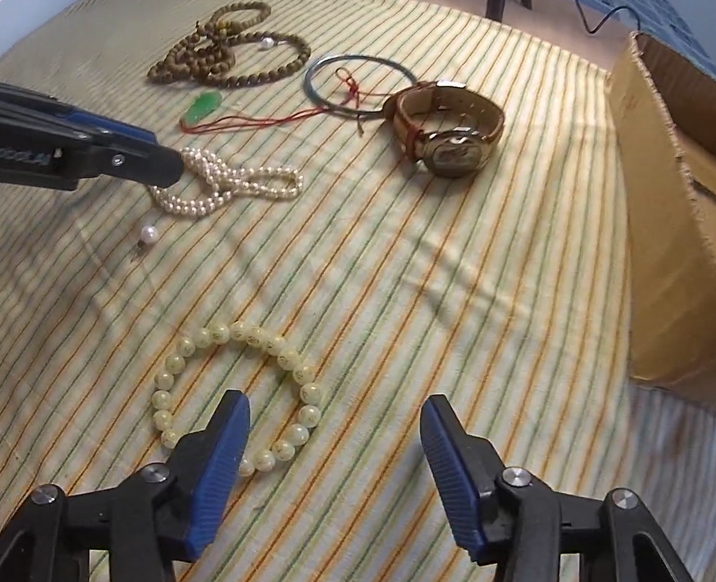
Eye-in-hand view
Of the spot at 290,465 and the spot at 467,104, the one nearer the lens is the spot at 290,465.
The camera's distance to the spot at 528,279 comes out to 6.4 inches.
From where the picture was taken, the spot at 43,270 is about 6.0 inches away.
